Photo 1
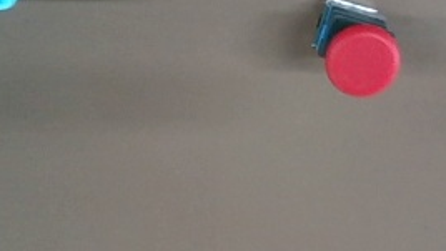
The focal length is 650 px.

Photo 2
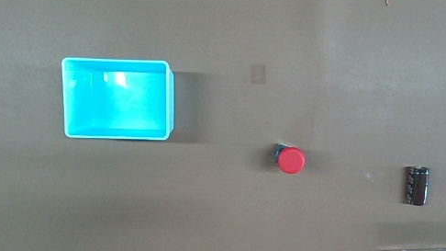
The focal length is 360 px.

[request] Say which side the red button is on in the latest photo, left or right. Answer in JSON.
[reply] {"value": "right"}
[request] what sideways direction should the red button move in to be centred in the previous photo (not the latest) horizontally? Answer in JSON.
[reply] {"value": "left"}
